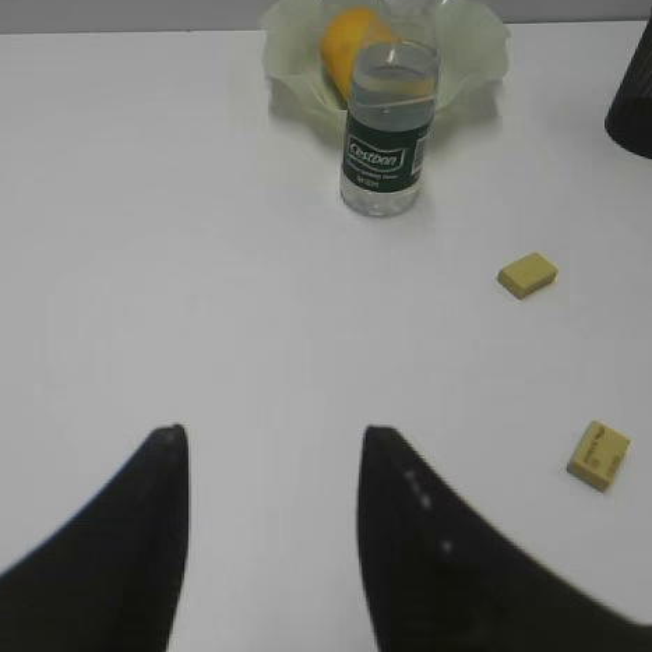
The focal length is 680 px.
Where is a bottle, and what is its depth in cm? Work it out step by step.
Location: (391, 104)
Endpoints: (350, 94), (435, 102)
Apparent span = sqrt((435 - 350)^2 + (102 - 94)^2) = 85 px
Physical span ≈ 5.5 cm
Distance = focal length * physical span / apparent span = 680 * 5.5 / 85 = 44.0 cm
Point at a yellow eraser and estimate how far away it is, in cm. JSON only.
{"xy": [596, 460], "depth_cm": 36.6}
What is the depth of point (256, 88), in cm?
61.7
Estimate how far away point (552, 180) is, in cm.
53.1
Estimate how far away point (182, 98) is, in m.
0.609
